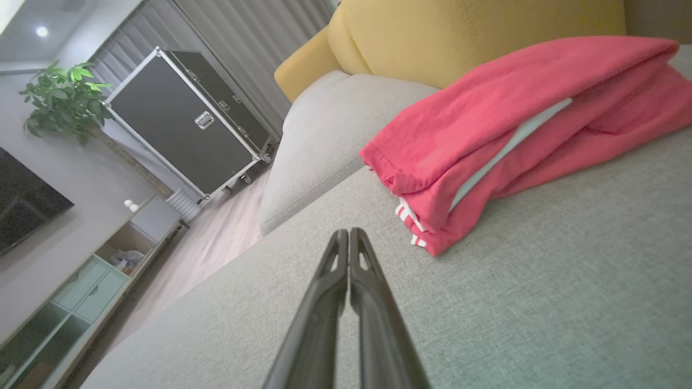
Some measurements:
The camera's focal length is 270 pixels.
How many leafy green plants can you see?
I can see one leafy green plant.

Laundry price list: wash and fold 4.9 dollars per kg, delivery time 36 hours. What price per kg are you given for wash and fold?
4.9 dollars per kg

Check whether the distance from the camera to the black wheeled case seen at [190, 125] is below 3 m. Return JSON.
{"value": true}

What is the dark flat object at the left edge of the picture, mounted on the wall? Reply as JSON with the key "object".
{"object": "wall-mounted TV screen"}

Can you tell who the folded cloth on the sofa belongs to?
No, I can't tell from the image who owns it.

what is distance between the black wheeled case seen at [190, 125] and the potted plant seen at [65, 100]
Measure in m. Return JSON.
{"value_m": 1.20}

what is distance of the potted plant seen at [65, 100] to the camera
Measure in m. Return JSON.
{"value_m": 2.30}

